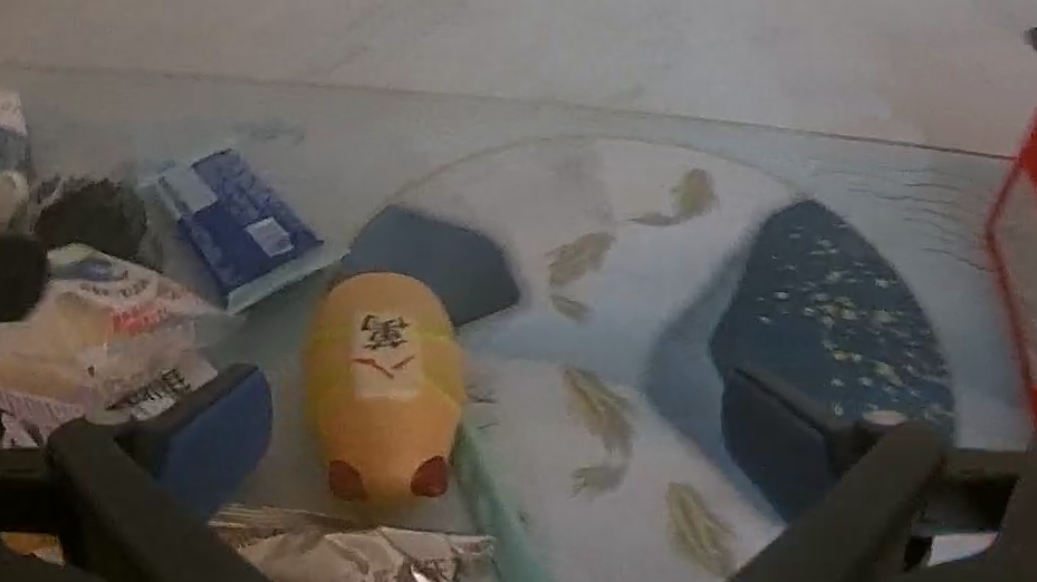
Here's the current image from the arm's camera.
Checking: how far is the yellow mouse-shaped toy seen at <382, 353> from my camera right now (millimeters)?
Somewhere near 227 mm.

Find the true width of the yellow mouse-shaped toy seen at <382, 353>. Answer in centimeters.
Around 4.6 cm across.

